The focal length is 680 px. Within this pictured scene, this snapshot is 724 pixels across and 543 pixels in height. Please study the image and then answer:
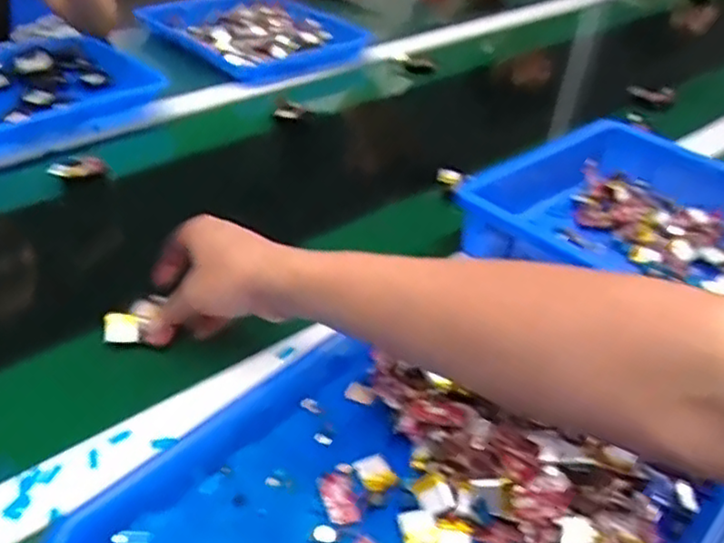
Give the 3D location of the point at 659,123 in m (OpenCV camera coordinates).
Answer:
(0.390, -0.195, 0.951)

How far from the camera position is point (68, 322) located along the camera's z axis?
1.197 m

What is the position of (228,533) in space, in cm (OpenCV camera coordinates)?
(-7.4, 14.5, 37.2)

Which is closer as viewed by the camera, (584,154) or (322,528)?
(322,528)

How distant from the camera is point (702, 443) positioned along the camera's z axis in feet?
1.042

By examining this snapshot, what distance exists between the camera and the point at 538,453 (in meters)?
0.395

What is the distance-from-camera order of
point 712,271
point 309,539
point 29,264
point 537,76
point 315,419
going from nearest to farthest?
point 309,539 → point 315,419 → point 712,271 → point 29,264 → point 537,76

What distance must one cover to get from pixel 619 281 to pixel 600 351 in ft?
0.114

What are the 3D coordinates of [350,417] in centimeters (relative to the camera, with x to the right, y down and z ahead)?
(-0.9, 9.6, 45.0)

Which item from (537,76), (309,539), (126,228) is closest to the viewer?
(309,539)

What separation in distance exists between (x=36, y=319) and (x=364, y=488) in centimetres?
96.3

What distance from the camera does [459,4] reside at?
1.193 m

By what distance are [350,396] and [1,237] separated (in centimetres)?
83.5

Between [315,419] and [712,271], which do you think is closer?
[315,419]

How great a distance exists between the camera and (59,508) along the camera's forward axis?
375 mm

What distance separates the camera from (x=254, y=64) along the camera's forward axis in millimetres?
906

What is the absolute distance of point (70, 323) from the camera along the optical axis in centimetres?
120.3

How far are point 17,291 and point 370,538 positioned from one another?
0.936m

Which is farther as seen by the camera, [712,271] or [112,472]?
[712,271]

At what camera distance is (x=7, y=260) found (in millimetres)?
1064

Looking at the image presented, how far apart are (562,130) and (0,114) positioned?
127.9cm

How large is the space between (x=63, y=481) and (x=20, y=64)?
2.005 feet

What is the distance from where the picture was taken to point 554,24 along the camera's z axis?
48.19 inches
